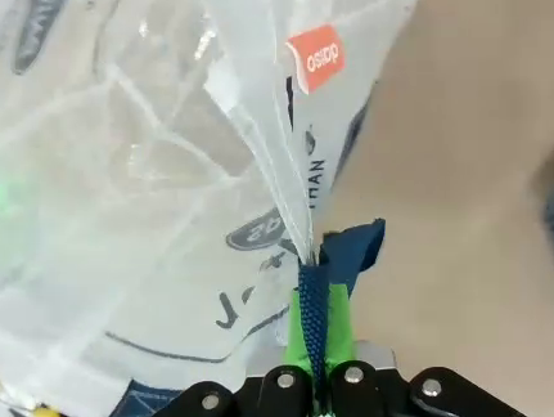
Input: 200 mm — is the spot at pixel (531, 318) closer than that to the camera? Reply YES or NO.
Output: NO
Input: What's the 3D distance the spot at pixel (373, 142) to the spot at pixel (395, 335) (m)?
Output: Around 0.221 m
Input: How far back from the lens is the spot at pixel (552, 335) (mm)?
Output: Around 442 mm
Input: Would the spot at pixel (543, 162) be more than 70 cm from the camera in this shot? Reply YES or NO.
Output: NO
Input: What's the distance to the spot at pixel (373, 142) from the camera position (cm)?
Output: Around 39.0 cm
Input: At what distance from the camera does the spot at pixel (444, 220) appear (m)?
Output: Around 0.409 m
